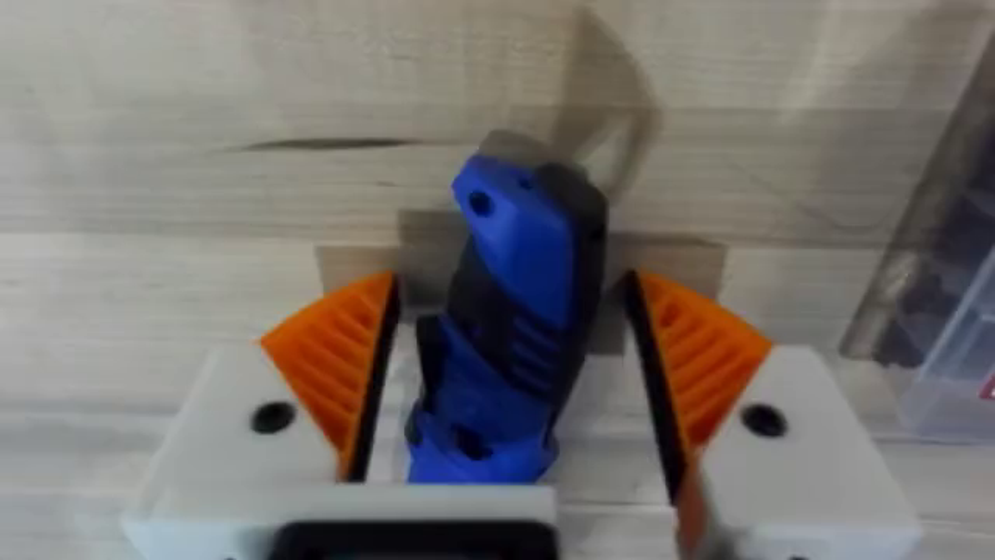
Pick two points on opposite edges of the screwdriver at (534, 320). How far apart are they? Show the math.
Real size ≈ 4.4 cm
Edge pixels: (445, 304), (590, 331)
Size in pixels = √((590 − 445)² + (331 − 304)²) = 147 px
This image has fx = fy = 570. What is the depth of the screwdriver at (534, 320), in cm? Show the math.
Distance from the camera = focal length × real size / size in pixels = 570 × 4.4 / 147 = 17.1 cm
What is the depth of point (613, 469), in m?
0.249
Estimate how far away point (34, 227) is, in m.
0.197
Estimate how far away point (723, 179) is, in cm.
17.9
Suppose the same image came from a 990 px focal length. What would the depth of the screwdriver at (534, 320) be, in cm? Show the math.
Distance from the camera = focal length × real size / size in pixels = 990 × 4.4 / 147 = 29.6 cm
